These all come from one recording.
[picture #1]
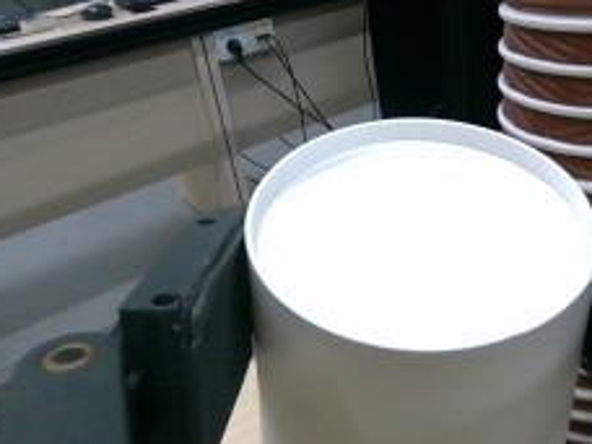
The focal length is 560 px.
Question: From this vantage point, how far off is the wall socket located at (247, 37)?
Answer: 1493 mm

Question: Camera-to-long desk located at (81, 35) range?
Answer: 893 mm

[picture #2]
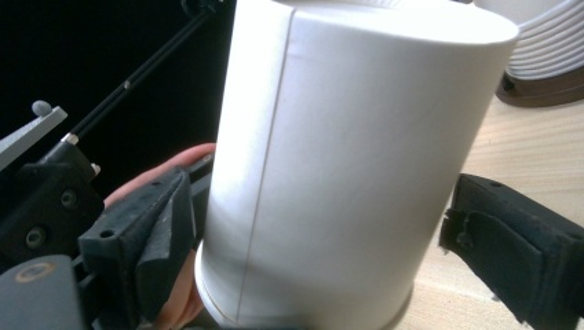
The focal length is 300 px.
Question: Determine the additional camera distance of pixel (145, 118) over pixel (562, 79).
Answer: 1036 mm

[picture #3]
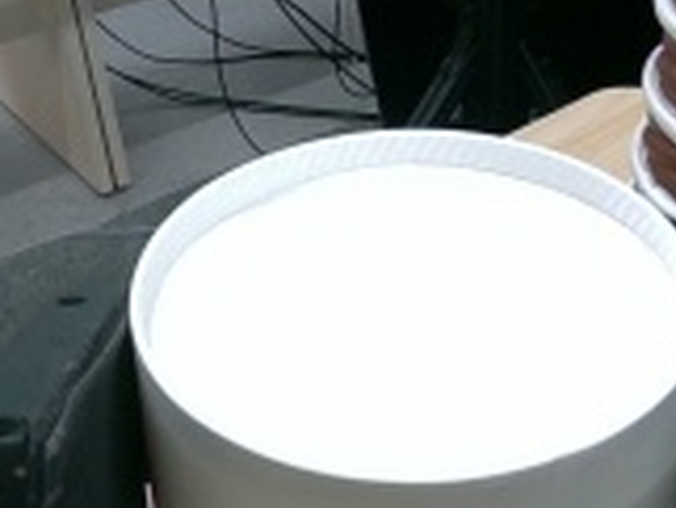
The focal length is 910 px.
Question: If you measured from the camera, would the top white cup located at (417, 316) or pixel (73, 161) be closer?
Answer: the top white cup located at (417, 316)

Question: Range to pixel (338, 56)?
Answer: 1834 mm

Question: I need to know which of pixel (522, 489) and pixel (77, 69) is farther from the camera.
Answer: pixel (77, 69)

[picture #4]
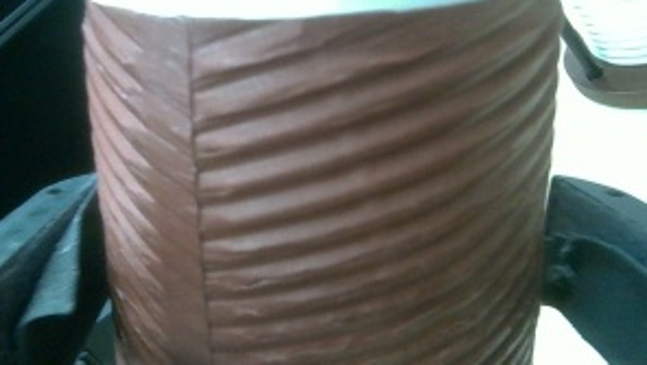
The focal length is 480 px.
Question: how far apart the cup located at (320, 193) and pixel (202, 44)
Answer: 20 mm

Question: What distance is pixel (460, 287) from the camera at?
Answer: 64 mm

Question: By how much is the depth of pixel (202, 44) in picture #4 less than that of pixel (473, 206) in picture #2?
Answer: 34 mm

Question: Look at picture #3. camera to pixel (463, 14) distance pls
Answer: 1340 mm

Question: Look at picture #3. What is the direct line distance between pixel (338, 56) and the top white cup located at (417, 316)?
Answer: 1794 mm

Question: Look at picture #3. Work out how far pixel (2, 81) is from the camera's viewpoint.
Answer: 1852 mm

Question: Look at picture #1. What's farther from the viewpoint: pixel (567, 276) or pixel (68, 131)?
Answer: pixel (68, 131)

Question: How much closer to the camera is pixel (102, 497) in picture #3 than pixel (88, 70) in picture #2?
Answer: 1057 mm

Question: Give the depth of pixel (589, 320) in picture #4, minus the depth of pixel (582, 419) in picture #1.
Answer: -152 mm

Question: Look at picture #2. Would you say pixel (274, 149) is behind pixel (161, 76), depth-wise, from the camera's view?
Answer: no

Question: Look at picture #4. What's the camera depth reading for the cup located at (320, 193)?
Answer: 53 mm

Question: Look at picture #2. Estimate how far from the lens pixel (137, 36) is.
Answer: 1222 mm

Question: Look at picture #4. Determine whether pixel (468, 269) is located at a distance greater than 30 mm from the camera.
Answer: yes

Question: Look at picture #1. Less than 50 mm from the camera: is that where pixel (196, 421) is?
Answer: no

